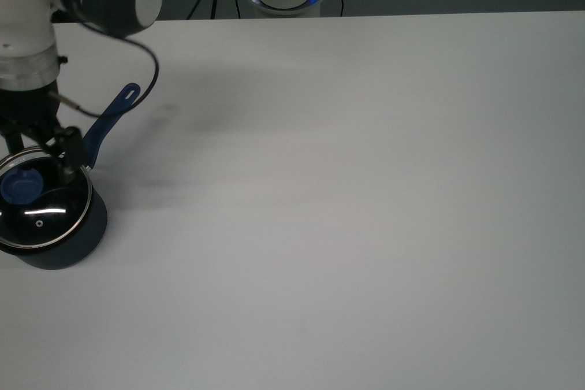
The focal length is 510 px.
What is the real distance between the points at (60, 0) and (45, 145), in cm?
19.1
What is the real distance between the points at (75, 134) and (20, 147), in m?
0.14
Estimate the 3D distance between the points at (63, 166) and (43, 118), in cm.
7.9
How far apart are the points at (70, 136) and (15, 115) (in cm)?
6.4
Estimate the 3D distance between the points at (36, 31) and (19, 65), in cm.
4.3
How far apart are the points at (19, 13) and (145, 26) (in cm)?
13.0
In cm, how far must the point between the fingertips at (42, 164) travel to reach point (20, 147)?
4.3
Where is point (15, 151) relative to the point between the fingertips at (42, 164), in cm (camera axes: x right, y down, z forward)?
-3.8, -2.0, -0.1
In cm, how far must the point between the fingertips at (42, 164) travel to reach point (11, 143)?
4.8
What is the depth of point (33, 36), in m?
0.56
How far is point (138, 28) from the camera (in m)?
0.60
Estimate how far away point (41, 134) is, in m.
0.67
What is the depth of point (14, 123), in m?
0.67
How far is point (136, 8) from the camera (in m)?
0.58
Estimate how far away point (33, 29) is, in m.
0.56
